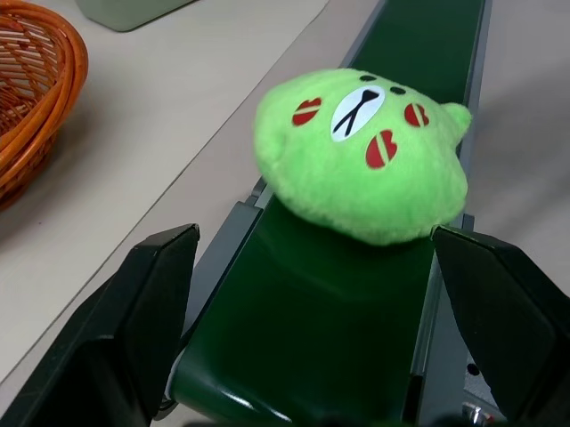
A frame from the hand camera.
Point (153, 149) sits 11.1in from the camera.
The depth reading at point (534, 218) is 8.8in.
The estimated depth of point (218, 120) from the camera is 11.8in.
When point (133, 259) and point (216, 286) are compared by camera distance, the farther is point (216, 286).
